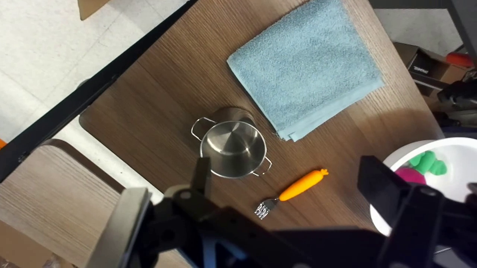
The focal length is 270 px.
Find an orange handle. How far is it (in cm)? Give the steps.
Location: (313, 177)
Edge pixels: (279, 199), (326, 169)
Apparent size = √((326 - 279)² + (199 - 169)²) = 56 px
True size ≈ 9.9 cm
Distance from the camera = focal length × true size / apparent size = 270 × 9.9 / 56 = 47.7 cm
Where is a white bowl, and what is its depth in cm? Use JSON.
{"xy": [454, 150], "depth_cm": 44.1}
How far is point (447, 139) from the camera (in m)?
0.399
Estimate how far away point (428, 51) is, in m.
0.977
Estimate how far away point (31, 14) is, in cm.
99.1
